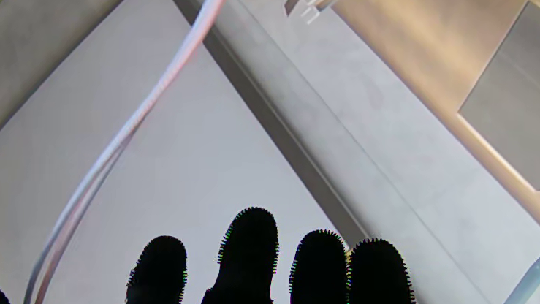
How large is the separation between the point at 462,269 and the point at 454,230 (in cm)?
4.3

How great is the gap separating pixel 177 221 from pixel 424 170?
13.91 inches

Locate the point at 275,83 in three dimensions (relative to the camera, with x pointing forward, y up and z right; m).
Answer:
(0.620, 0.100, 0.004)

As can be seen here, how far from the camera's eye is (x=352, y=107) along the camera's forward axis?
0.565m

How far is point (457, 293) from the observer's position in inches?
18.15

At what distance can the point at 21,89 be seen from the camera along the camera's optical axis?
2.933 feet

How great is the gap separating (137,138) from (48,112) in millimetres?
288

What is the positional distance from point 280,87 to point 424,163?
0.224m

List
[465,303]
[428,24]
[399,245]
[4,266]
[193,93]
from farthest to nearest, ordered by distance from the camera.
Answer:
1. [4,266]
2. [193,93]
3. [428,24]
4. [399,245]
5. [465,303]

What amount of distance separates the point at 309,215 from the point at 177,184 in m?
0.222

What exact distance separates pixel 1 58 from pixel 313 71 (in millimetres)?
840

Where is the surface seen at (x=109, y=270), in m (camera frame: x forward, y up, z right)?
(0.636, -0.201, -0.274)

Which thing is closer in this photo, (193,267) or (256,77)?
(193,267)

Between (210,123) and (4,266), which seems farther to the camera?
(4,266)

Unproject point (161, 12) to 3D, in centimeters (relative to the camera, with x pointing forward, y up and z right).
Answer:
(76.9, 26.2, -20.7)

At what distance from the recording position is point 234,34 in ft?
2.211

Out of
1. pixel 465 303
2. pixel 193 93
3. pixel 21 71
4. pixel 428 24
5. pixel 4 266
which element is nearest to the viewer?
pixel 465 303

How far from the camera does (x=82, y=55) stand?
0.833 meters

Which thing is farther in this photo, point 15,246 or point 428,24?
point 15,246

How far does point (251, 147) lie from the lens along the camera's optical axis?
0.601 meters

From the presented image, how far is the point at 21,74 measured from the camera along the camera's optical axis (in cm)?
90.9

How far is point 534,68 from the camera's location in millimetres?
489

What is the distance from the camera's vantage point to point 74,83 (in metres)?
0.816
